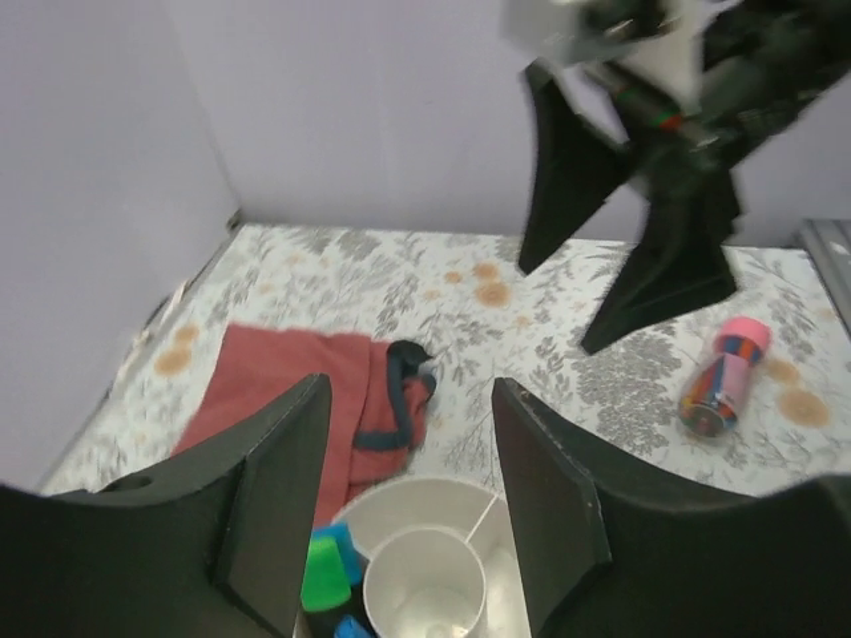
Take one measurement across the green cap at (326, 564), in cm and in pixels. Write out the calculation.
Physical size ≈ 3.9 cm
Opposite edges: (326, 537), (326, 610)
Apparent size = 610 - 537 = 73 px
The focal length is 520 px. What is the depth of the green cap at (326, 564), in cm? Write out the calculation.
Depth = focal length * physical size / apparent size = 520 * 3.9 / 73 = 27.8 cm
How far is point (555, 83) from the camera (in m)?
0.245
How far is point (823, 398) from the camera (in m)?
0.451
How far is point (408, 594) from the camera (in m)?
0.268
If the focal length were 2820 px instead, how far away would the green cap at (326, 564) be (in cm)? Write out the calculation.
Depth = focal length * physical size / apparent size = 2820 * 3.9 / 73 = 150.7 cm
